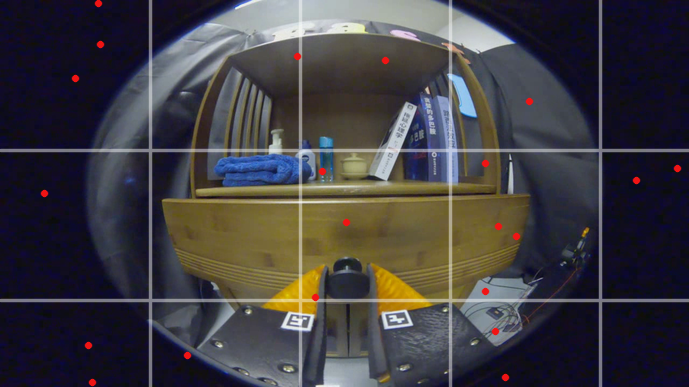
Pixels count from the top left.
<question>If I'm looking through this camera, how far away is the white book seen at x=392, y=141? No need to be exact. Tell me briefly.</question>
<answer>Approximately 41 centimeters.</answer>
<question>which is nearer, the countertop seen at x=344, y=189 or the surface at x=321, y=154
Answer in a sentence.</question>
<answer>The closer one is the countertop seen at x=344, y=189.</answer>
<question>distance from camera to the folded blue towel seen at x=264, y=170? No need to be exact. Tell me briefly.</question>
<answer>Roughly 28 centimeters.</answer>
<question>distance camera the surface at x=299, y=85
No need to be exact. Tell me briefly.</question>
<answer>Approximately 44 centimeters.</answer>
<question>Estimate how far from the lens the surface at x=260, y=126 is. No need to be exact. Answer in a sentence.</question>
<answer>It's 48 centimeters away.</answer>
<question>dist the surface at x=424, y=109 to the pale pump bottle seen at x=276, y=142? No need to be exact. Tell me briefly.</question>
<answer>Close to 44 centimeters.</answer>
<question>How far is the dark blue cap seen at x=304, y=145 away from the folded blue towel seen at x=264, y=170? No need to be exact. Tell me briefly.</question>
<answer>approx 26 centimeters</answer>
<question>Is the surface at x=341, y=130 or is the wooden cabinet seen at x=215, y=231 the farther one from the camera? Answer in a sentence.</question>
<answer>The surface at x=341, y=130 is the farther one.</answer>
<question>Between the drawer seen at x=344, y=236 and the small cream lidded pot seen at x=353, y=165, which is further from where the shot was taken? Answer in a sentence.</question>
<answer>The more distant is the small cream lidded pot.</answer>
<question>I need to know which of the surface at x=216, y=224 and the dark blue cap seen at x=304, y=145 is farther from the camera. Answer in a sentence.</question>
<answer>The dark blue cap seen at x=304, y=145 lies farther out.</answer>
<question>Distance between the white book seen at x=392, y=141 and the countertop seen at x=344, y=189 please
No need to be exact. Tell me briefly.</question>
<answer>approx 26 centimeters</answer>
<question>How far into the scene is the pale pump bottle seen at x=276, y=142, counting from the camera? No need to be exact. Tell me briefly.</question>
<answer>49 centimeters, roughly.</answer>
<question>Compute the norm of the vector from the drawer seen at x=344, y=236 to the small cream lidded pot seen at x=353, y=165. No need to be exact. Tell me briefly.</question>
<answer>About 34 centimeters, straight-line.</answer>
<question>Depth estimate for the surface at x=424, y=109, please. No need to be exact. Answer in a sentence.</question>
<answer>The depth is 36 centimeters.</answer>
